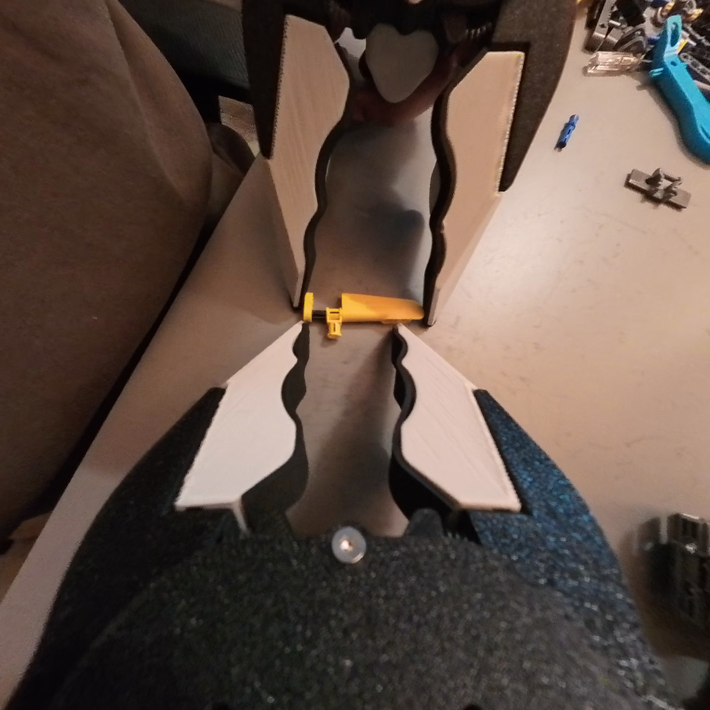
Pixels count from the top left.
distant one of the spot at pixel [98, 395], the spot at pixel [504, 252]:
The spot at pixel [504, 252]
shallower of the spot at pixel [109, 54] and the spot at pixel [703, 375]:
The spot at pixel [109, 54]
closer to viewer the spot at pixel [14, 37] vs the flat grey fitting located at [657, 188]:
The spot at pixel [14, 37]
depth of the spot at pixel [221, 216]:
173 millimetres
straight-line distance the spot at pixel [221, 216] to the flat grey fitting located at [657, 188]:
262 millimetres
